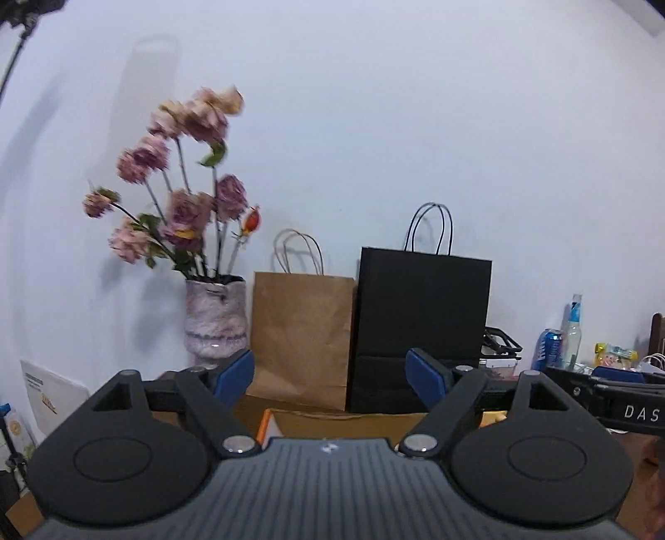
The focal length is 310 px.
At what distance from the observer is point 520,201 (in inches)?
25.40

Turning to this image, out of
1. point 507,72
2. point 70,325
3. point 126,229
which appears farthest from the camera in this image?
point 70,325

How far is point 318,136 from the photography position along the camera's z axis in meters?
0.637

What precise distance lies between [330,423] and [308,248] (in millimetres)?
362

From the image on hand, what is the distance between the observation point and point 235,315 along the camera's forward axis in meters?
0.580

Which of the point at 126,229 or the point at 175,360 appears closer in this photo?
the point at 126,229

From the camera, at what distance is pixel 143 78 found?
61.5 cm

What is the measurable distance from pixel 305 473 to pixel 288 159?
0.668 m

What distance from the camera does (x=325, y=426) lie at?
45.2 centimetres

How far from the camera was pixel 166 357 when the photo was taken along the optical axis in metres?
0.694

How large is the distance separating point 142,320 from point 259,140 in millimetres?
530

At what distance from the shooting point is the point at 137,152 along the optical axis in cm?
38.0

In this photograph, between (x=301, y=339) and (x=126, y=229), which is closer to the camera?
(x=126, y=229)

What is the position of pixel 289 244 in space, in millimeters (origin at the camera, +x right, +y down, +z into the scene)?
(-90, -69, 661)

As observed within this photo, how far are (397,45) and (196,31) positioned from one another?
55.3 cm

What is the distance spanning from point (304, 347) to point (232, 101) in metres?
0.463

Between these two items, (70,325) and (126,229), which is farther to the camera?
(70,325)

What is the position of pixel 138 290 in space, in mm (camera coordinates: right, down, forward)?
(-488, 35, 678)

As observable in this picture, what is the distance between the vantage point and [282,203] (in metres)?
0.653

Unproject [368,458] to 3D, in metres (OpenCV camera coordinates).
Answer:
(0.007, 0.037, 0.054)

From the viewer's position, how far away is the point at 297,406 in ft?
1.948

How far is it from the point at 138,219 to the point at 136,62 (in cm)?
55.6

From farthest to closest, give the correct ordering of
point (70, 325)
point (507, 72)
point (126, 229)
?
1. point (70, 325)
2. point (507, 72)
3. point (126, 229)
